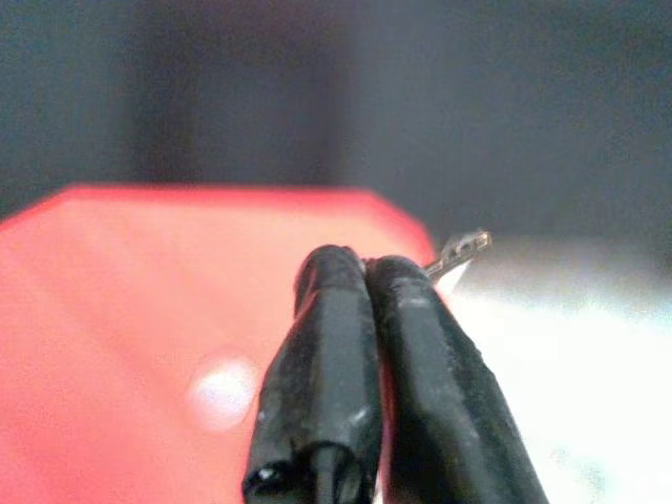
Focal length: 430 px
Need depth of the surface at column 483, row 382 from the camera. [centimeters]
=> It's about 6.0 cm away.
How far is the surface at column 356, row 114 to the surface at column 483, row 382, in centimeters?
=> Just about 40.0 cm.
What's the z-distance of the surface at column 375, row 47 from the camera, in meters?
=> Maybe 0.373 m.
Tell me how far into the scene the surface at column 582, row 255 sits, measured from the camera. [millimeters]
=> Close to 832 mm.
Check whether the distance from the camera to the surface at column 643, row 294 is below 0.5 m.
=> nope
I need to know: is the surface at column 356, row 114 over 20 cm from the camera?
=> yep
